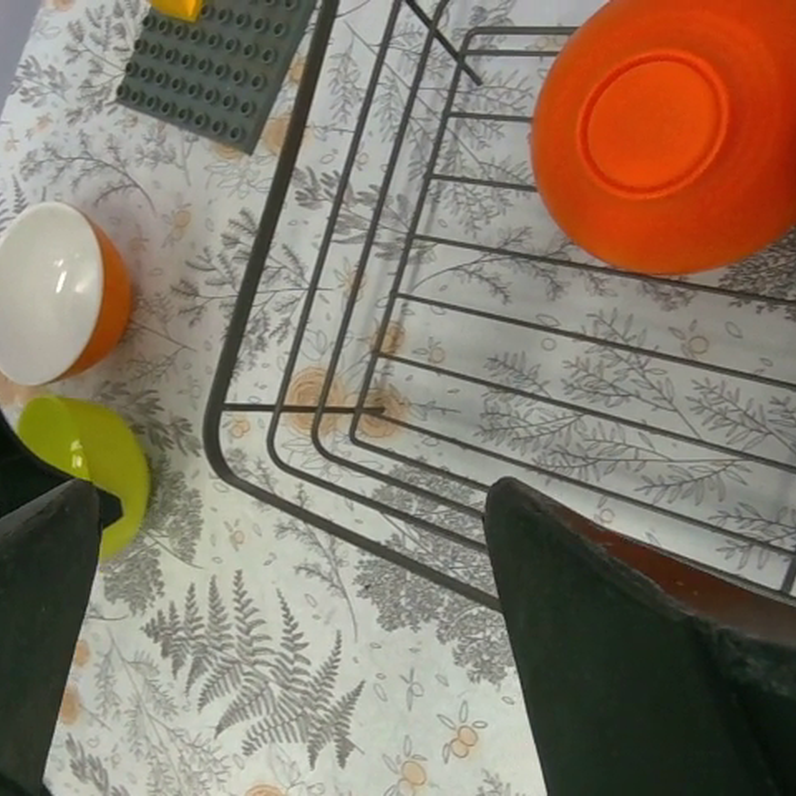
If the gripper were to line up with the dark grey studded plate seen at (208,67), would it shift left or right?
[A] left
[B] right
[A]
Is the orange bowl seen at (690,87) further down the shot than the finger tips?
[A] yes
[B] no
[B]
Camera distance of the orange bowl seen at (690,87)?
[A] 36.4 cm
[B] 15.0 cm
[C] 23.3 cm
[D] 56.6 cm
[C]
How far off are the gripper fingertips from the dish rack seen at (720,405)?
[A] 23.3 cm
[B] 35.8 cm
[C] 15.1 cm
[A]
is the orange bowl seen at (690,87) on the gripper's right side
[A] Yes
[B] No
[A]
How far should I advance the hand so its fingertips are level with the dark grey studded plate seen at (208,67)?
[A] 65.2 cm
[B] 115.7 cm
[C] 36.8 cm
[C]
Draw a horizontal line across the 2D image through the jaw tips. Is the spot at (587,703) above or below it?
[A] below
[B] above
[A]
